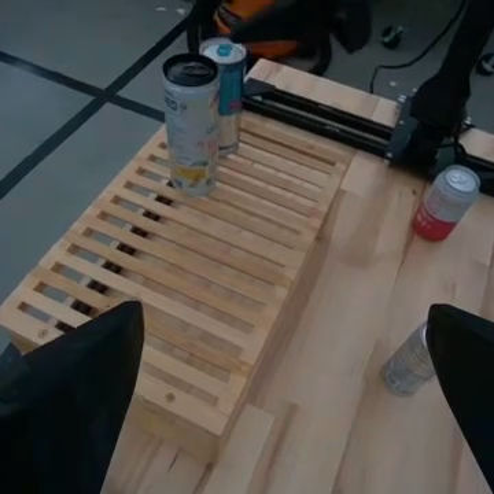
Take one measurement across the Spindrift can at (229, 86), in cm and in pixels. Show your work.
Physical size ≈ 10.9 cm
Edges: (220, 37), (238, 131)
Apparent size = √((238 - 220)² + (131 - 37)²) = 96 px
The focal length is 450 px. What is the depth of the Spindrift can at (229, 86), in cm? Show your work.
Depth = focal length × physical size / apparent size = 450 × 10.9 / 96 = 51.1 cm
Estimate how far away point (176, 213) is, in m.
0.523
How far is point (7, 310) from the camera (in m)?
0.434
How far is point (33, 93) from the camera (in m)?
2.103
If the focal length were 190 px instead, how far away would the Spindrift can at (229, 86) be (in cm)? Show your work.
Depth = focal length × physical size / apparent size = 190 × 10.9 / 96 = 21.6 cm
